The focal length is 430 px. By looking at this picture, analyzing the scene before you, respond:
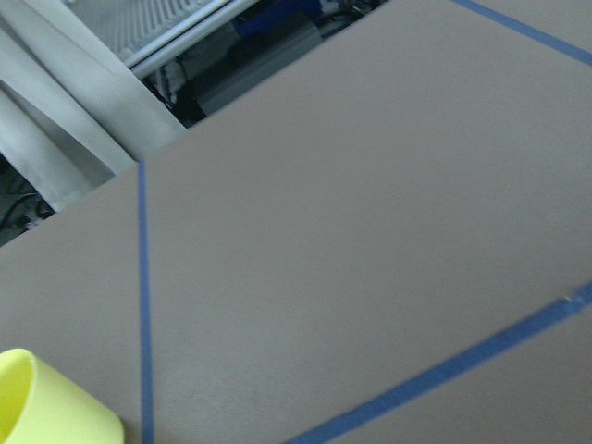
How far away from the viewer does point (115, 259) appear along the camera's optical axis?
0.494 meters

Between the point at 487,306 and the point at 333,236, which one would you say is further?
the point at 333,236

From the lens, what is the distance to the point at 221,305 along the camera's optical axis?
0.362 metres

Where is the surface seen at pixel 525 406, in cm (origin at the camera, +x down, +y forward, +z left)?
(8.9, 21.0, -11.3)

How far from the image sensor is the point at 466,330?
250mm

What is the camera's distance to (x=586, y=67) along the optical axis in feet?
1.173

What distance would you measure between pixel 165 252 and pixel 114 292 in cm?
6.7

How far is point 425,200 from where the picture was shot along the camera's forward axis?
33.9 centimetres

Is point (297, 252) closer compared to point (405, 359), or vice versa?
point (405, 359)

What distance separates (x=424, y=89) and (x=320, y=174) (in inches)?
5.45

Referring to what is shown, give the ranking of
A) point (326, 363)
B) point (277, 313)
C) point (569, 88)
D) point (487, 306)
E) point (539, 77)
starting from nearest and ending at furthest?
point (487, 306), point (326, 363), point (277, 313), point (569, 88), point (539, 77)

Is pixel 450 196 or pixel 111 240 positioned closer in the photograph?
pixel 450 196

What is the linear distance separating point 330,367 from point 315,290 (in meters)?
0.066

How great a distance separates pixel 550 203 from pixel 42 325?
0.502 metres

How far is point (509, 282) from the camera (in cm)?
26.0

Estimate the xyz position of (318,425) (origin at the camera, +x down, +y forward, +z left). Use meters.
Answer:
(0.118, 0.252, -0.013)

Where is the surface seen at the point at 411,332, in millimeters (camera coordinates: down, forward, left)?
(67, 266, -71)

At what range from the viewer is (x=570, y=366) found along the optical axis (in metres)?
0.213

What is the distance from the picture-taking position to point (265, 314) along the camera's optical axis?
1.090 feet

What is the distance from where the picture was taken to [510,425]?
20.8 centimetres

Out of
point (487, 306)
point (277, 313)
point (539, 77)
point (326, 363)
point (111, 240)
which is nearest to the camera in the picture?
point (487, 306)

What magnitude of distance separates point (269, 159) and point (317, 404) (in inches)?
11.34

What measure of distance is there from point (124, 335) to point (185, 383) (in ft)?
0.344
